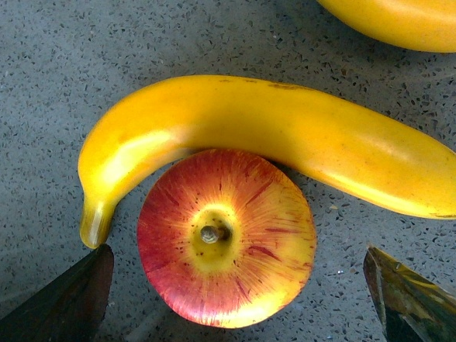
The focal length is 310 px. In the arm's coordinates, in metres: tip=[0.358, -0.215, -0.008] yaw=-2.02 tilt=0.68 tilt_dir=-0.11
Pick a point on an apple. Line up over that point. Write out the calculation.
Apple: at (223, 236)
Where the gripper would land: (236, 254)
Error right in the image ≈ -0.006 m
Error up in the image ≈ 0.005 m
Image right, in the arm's axes = (cos(yaw), sin(yaw)) = (cos(-2.02), sin(-2.02)) = (-0.434, -0.901)
Image up, in the arm's axes = (-sin(yaw), cos(yaw)) = (0.901, -0.434)
Move = error right · image right + error up · image up = -0.006 · (-0.434, -0.901) + 0.005 · (0.901, -0.434) = (0.007, 0.003) m
Target = tip + move = (0.358, -0.215) + (0.007, 0.003) = (0.365, -0.212) m
Distance to move = √(0.007² + 0.003²) = 0.008 m
Already lined up (within 0.02 m)? 0.008 < 0.02, so yes
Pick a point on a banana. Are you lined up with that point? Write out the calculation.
Banana: at (270, 132)
Where the gripper would land: (236, 254)
Error right in the image ≈ 0.011 m
Error up in the image ≈ 0.047 m
Image right, in the arm's axes = (cos(yaw), sin(yaw)) = (cos(-2.02), sin(-2.02)) = (-0.434, -0.901)
Image up, in the arm's axes = (-sin(yaw), cos(yaw)) = (0.901, -0.434)
Move = error right · image right + error up · image up = 0.011 · (-0.434, -0.901) + 0.047 · (0.901, -0.434) = (0.038, -0.030) m
Target = tip + move = (0.358, -0.215) + (0.038, -0.030) = (0.396, -0.245) m
Distance to move = √(0.038² + (-0.030)²) = 0.048 m
Lined up (within 0.02 m)? 0.048 ≥ 0.02, so no
